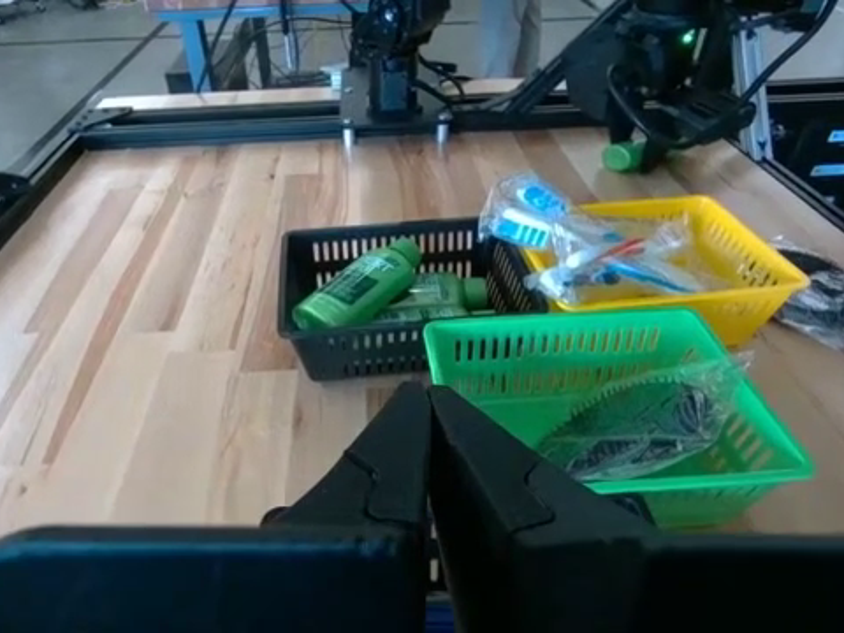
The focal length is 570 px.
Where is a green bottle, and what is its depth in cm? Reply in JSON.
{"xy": [371, 282], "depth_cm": 35.6}
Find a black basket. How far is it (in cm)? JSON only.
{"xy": [371, 350], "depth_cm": 34.7}
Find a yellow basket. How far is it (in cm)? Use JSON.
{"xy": [739, 308], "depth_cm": 34.4}
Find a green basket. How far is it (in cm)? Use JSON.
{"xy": [519, 363], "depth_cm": 33.2}
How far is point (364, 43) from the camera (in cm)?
61.9
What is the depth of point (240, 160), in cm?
62.9
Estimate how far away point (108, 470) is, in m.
0.32
